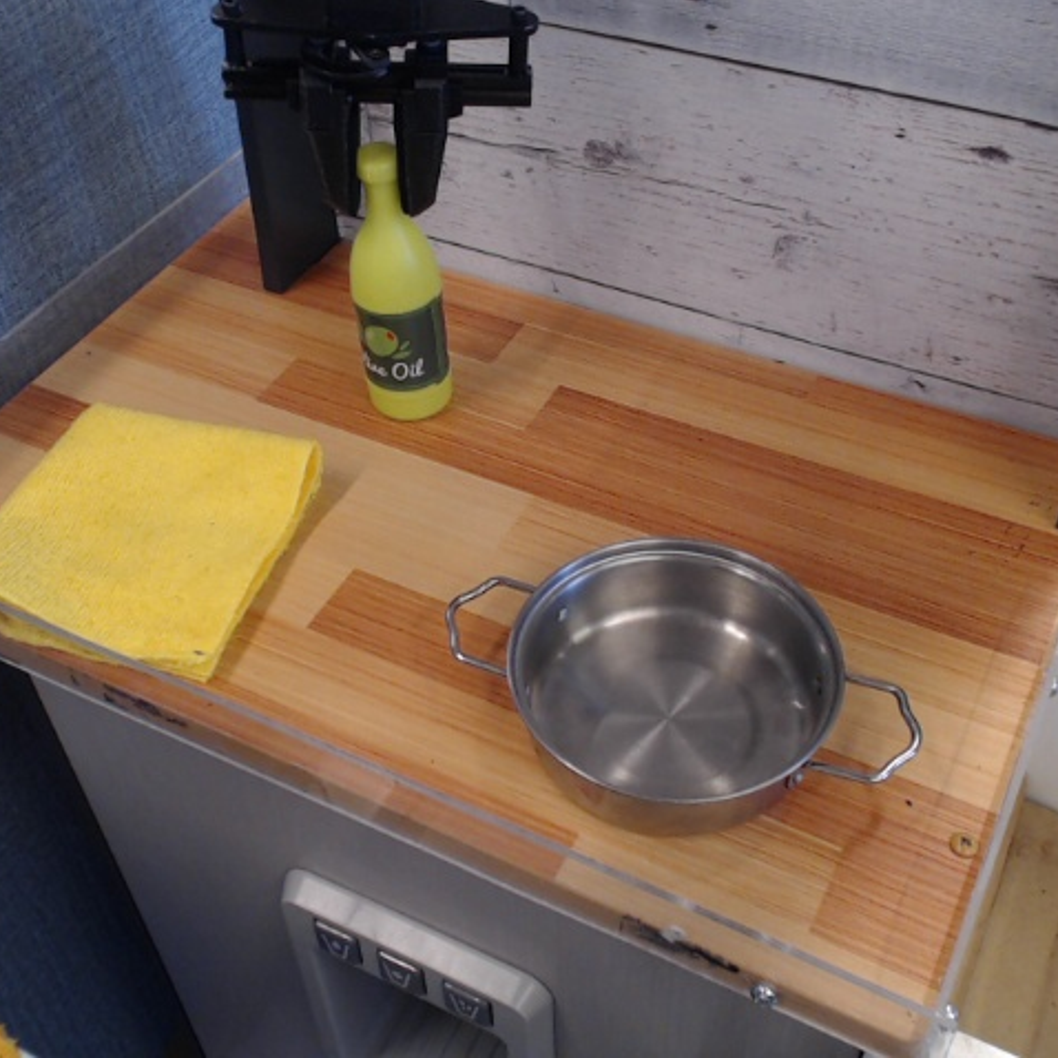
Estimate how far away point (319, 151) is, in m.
0.453
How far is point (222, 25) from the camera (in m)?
0.426
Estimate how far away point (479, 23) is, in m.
0.429
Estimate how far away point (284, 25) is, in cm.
42.5
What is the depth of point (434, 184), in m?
0.464
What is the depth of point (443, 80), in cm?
43.4
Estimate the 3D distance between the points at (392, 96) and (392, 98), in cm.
0.1
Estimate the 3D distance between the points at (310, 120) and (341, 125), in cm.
1.0
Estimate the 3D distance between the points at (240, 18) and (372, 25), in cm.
4.4
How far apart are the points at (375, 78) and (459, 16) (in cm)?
3.4
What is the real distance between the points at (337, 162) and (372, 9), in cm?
5.6
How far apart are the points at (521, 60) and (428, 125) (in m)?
0.037
